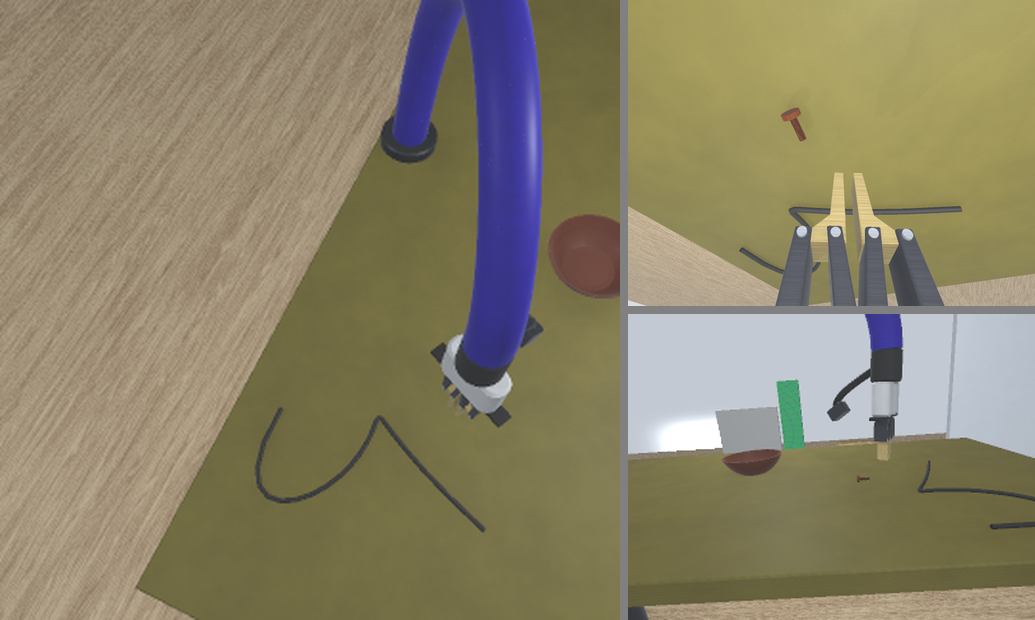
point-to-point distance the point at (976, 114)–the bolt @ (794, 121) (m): 0.138
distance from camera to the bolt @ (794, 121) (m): 0.122
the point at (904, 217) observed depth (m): 0.196
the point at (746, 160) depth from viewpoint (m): 0.154
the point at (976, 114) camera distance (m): 0.124
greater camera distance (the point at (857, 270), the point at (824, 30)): point at (857, 270)
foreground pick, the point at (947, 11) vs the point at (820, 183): point at (947, 11)
